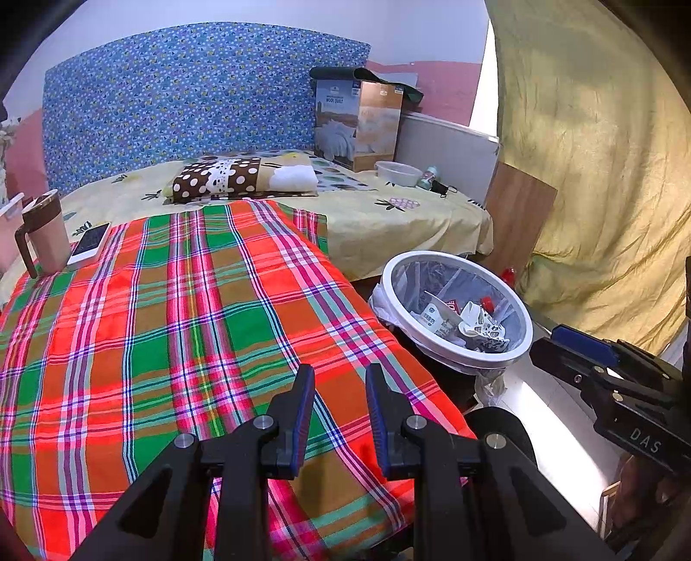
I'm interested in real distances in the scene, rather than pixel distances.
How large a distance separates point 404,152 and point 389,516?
1559mm

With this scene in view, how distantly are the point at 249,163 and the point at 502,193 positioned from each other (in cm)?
99.5

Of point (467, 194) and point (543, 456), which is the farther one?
point (467, 194)

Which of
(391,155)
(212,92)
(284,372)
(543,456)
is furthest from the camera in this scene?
(391,155)

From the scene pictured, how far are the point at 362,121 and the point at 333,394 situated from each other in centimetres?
126.1

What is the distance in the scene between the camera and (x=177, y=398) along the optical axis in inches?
6.99

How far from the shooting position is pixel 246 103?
1.049m

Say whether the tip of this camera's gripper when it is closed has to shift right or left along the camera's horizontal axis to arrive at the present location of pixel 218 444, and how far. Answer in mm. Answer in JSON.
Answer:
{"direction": "left", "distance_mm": 39}

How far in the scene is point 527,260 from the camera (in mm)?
916

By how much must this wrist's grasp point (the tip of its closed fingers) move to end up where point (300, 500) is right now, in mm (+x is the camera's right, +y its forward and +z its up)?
(-27, 3, -91)

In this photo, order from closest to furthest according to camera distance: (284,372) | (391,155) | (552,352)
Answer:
(552,352)
(284,372)
(391,155)

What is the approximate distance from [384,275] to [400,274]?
71 mm

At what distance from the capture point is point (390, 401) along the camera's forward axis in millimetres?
92

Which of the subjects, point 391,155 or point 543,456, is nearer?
point 543,456

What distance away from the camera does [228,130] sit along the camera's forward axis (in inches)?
43.35

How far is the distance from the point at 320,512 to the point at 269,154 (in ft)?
4.878

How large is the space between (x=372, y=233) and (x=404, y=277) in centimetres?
34.3

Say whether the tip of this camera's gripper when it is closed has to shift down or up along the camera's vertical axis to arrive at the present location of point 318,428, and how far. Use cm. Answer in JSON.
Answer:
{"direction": "down", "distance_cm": 5.8}

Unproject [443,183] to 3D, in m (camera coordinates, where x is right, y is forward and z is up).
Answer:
(0.502, 1.169, 0.597)

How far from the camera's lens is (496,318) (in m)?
0.404

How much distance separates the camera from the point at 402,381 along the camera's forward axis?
229 millimetres

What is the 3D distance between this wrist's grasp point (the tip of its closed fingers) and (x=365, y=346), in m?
0.125

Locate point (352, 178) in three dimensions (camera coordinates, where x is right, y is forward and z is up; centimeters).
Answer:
(4.2, 109.3, 55.2)

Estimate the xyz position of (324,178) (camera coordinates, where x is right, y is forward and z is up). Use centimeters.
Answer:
(-7.8, 102.7, 51.9)

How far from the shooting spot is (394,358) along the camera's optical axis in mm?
247

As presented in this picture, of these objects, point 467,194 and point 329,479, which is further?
point 467,194

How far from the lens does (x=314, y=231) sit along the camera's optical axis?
612mm
